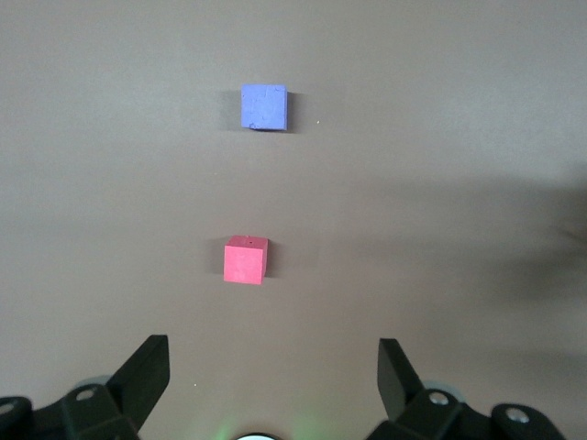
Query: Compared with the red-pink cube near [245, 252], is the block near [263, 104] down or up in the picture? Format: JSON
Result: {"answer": "up"}
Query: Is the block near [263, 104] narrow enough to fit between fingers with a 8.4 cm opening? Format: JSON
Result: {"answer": true}
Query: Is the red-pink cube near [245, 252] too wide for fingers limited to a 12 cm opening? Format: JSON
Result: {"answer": false}
